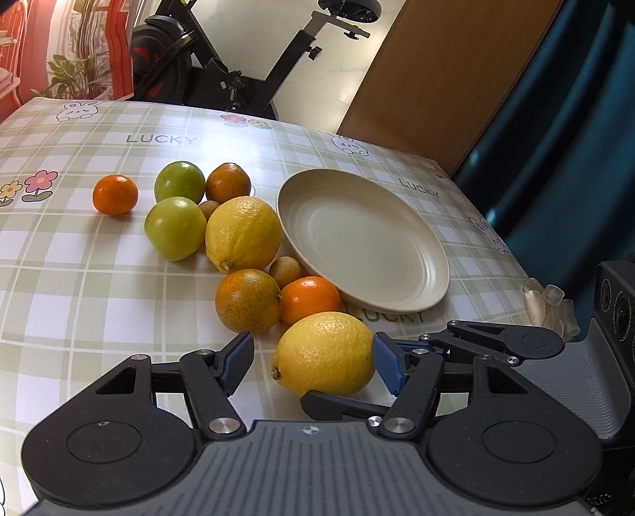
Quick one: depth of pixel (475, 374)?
Approx. 8.0 centimetres
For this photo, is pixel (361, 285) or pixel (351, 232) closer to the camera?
Pixel (361, 285)
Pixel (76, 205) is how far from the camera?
Approx. 20.1 centimetres
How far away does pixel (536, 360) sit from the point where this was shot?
Approx. 12.6 centimetres
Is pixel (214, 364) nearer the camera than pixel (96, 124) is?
Yep
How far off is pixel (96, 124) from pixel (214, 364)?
Approx. 38.6 centimetres
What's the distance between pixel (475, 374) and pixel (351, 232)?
Approx. 24.0 centimetres
